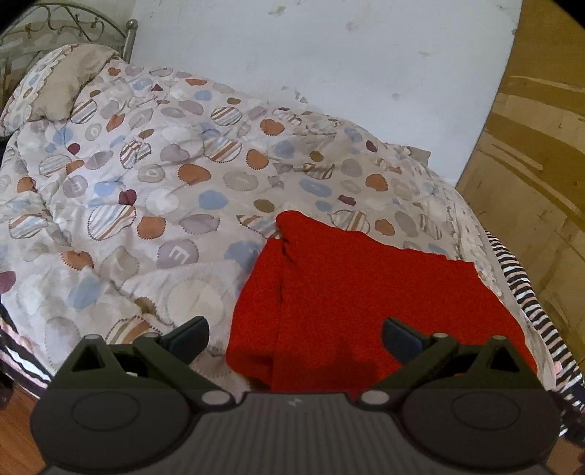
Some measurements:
Question: For this image, determine the depth of pixel (176,292).
A: 19.0 inches
B: 11.5 inches
Answer: B

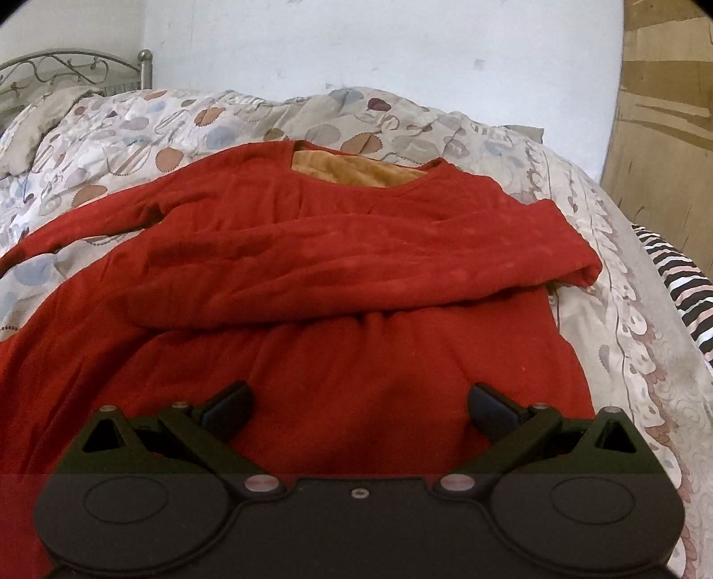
Question: For this image, determine the depth of pixel (485,253).
A: 35.4 inches
B: 4.4 inches
C: 8.8 inches
D: 17.6 inches
Answer: C

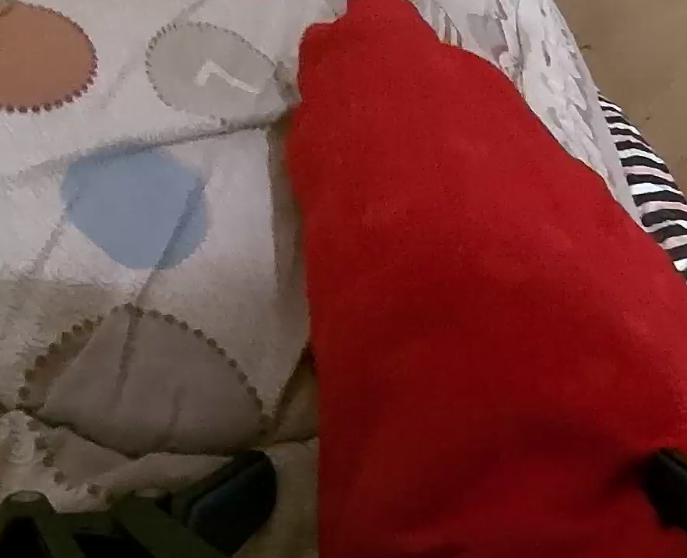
Question: For this image, determine the depth of pixel (681,37).
A: 89.1 inches
B: 37.1 inches
C: 138.1 inches
D: 57.5 inches
Answer: B

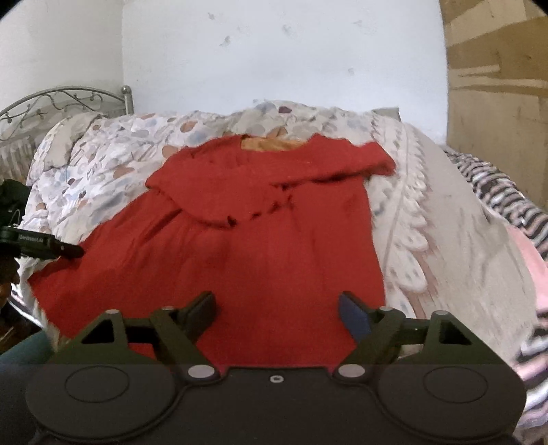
Question: For this image, determine the depth of pixel (396,227).
A: 17.8 inches
B: 5.0 inches
C: 9.4 inches
Answer: C

